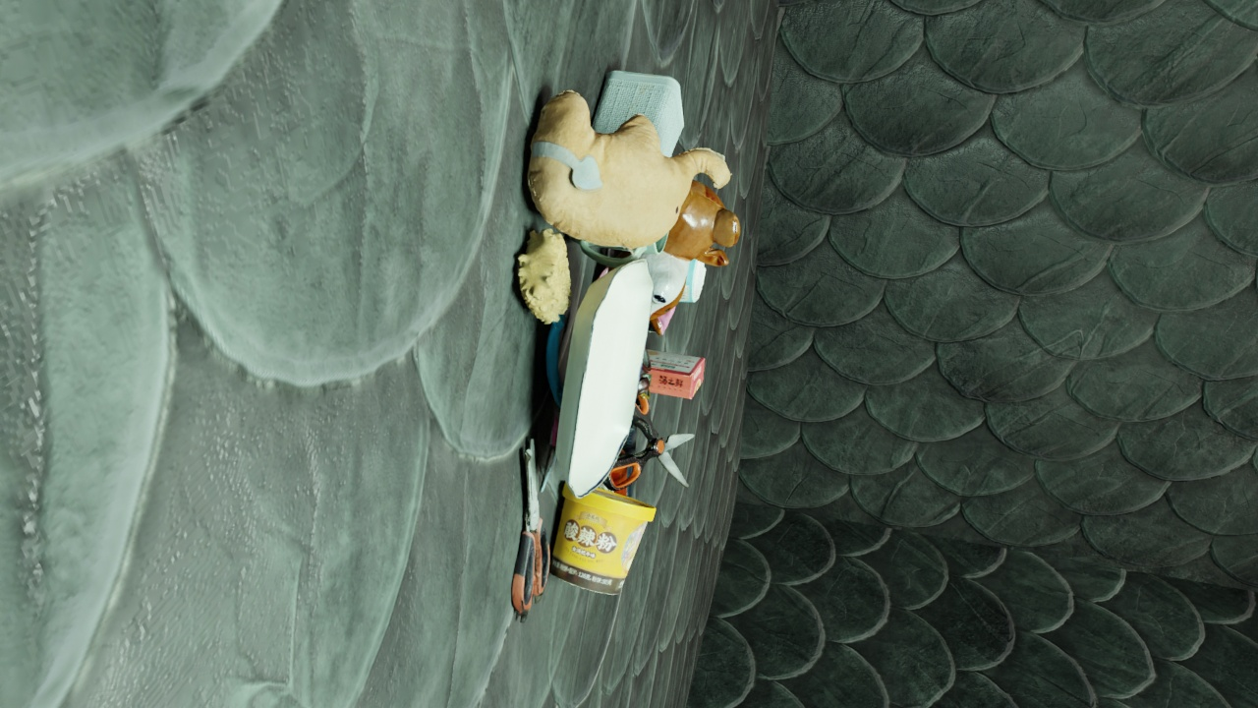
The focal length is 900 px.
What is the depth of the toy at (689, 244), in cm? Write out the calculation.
Opposite edges: (721, 199), (658, 334)
Real span across the line of sight ≈ 18.3 cm
Span in the image = √((721 - 658)² + (334 - 199)²) = 149 px
Depth = focal length × real span / span in the image = 900 × 18.3 / 149 = 110.5 cm
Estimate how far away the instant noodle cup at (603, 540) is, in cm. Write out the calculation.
Opposite edges: (612, 491), (574, 585)
Real span across the line of sight ≈ 12.6 cm
Span in the image = √((612 - 574)² + (585 - 491)²) = 101 px
Depth = focal length × real span / span in the image = 900 × 12.6 / 101 = 112.3 cm
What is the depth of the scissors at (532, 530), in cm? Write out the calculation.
Opposite edges: (533, 439), (519, 619)
Real span across the line of sight ≈ 19.9 cm
Span in the image = √((533 - 519)² + (619 - 439)²) = 181 px
Depth = focal length × real span / span in the image = 900 × 19.9 / 181 = 99.0 cm
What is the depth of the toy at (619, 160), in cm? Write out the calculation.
Opposite edges: (539, 115), (729, 182)
Real span across the line of sight ≈ 20.0 cm
Span in the image = √((729 - 539)² + (182 - 115)²) = 201 px
Depth = focal length × real span / span in the image = 900 × 20.0 / 201 = 89.6 cm
